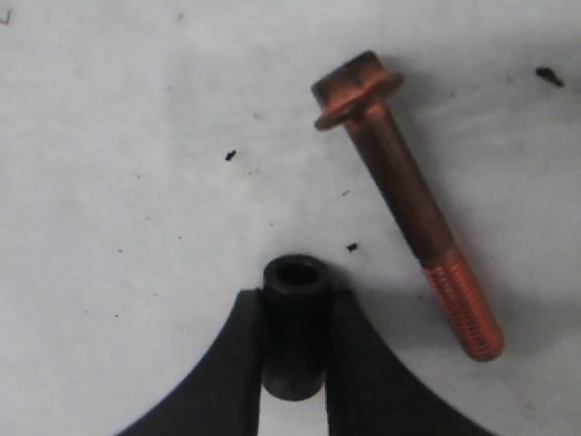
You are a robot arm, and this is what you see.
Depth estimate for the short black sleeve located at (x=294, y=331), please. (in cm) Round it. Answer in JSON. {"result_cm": 10}
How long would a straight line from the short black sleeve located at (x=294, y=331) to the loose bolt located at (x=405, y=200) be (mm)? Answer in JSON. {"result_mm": 40}
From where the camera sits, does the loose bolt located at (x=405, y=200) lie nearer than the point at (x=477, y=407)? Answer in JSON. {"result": true}
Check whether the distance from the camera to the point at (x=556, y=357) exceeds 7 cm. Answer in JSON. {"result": true}
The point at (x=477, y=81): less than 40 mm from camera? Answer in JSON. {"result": false}
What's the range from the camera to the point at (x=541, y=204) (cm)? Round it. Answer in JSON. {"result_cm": 9}
